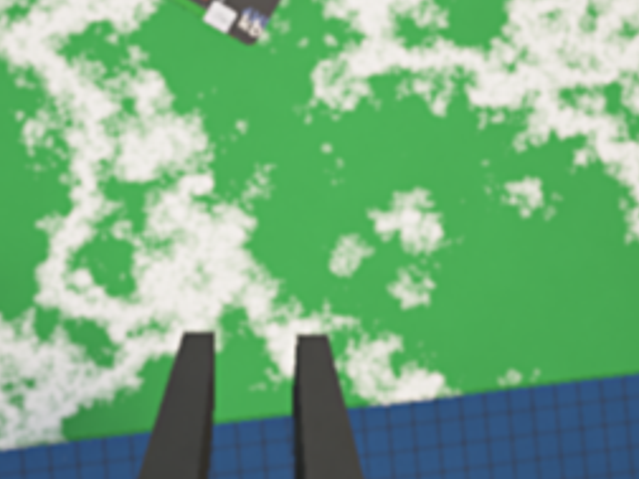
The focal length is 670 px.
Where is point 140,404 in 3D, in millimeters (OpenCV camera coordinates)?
(-58, 52, 215)

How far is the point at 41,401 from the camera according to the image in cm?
20.9

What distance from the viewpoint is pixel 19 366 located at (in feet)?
0.68

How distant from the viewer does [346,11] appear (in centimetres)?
22.2

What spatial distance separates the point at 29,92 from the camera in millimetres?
205

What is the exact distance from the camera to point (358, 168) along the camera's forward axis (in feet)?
0.74

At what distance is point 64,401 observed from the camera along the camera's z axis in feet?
0.69

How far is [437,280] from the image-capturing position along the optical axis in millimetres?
232

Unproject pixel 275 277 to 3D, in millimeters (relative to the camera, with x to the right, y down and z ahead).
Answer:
(-15, 12, 222)

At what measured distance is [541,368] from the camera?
0.24 metres

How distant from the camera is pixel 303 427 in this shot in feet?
0.27
